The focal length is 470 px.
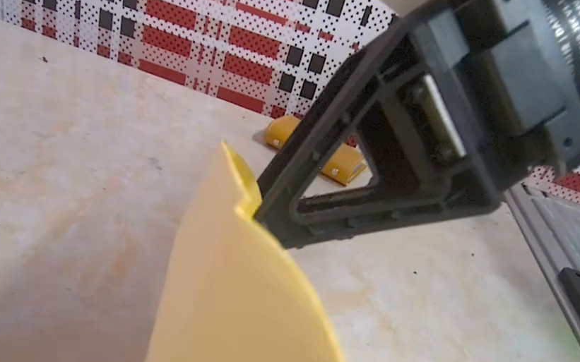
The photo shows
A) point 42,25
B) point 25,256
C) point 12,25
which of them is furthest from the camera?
point 42,25

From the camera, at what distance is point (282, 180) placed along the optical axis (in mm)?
169

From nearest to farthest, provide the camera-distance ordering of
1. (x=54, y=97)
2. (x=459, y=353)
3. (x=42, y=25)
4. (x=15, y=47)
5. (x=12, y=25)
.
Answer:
(x=459, y=353) → (x=54, y=97) → (x=15, y=47) → (x=12, y=25) → (x=42, y=25)

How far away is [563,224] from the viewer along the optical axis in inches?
24.89

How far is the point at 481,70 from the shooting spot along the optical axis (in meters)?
0.157

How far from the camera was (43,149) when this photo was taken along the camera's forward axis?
15.77 inches

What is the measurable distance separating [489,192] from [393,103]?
0.137 ft

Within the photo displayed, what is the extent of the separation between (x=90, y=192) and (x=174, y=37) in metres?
0.345

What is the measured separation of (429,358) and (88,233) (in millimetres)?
257

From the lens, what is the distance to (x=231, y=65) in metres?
0.671

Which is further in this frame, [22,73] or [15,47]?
[15,47]

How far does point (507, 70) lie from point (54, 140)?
380 millimetres

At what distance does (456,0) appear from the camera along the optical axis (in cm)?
16.3

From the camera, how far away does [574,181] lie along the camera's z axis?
70.7cm

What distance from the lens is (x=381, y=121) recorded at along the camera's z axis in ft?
0.618

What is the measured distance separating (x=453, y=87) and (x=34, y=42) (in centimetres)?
56.8

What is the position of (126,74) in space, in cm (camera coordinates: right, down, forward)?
(-20.0, -11.8, 58.9)

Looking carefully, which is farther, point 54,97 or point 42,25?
point 42,25

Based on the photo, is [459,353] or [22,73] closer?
[459,353]

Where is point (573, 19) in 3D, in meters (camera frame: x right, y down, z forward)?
(0.094, -0.049, 0.179)

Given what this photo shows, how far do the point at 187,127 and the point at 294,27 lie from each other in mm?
211

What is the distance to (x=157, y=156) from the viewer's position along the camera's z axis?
1.477 feet

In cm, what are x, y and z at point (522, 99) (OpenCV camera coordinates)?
(6.9, -2.2, 15.5)
